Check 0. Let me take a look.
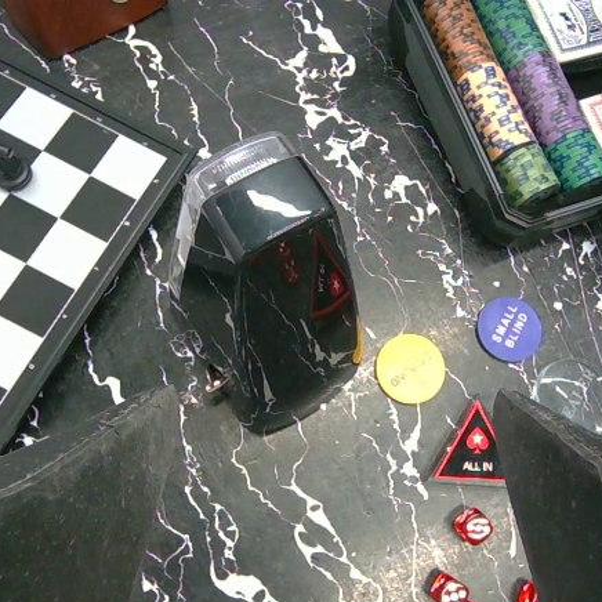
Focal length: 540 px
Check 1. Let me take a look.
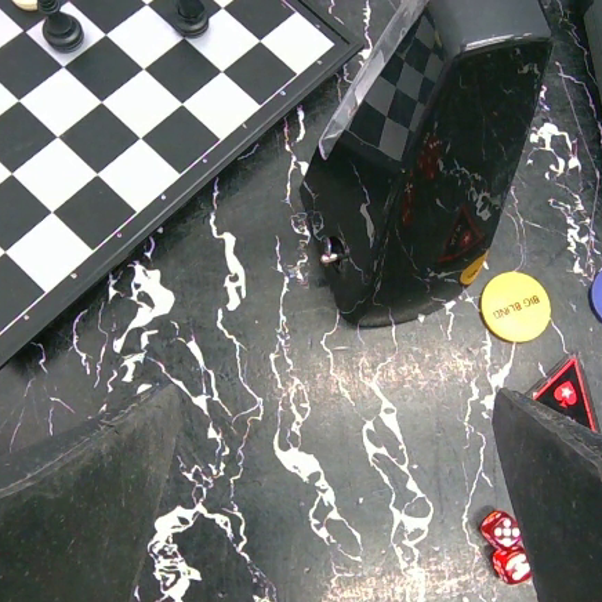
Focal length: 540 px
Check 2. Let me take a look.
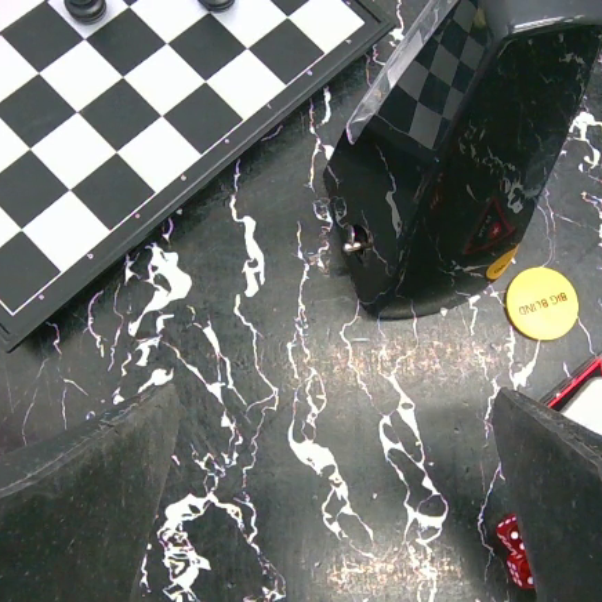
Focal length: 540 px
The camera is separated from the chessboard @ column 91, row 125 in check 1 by 13.3 in.
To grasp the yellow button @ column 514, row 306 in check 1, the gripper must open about 1.9 in.
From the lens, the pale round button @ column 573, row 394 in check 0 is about 14.9 in away.
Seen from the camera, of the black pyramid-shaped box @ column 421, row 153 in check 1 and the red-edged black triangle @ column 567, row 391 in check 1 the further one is the red-edged black triangle.
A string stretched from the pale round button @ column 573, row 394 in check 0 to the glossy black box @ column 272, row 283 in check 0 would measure 10.6 in.
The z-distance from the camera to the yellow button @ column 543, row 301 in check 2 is 13.7 in.
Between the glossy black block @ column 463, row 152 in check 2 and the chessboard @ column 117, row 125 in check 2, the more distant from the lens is the chessboard.
